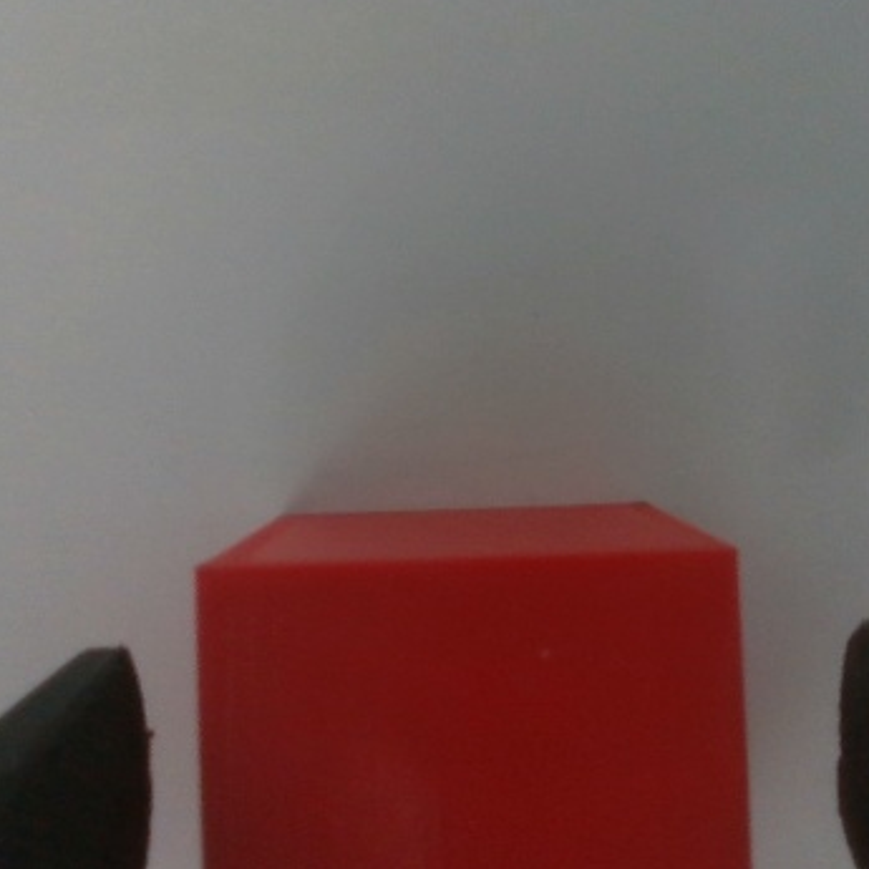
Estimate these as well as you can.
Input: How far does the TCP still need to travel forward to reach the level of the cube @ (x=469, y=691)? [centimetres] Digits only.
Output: 0.6
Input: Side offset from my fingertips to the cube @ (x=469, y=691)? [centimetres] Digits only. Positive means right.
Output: -0.4
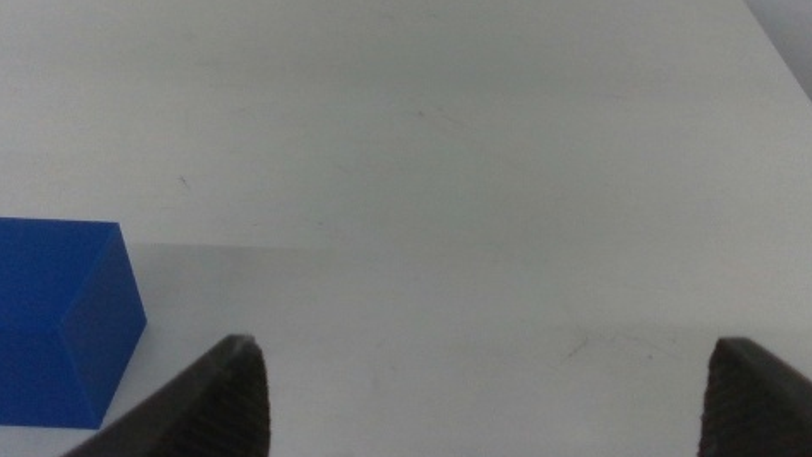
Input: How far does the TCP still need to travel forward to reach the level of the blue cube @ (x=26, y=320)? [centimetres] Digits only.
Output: 10.8
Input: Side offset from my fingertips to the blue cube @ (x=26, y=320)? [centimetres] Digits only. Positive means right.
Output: -13.7
